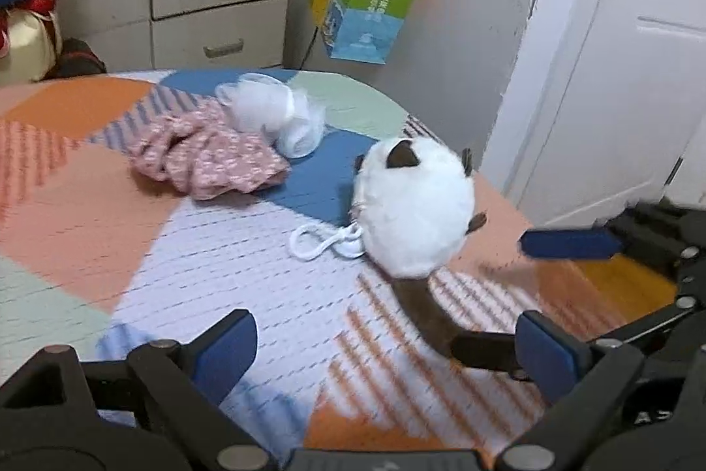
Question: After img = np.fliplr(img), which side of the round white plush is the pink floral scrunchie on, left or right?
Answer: Right

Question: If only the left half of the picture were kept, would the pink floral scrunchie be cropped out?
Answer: No

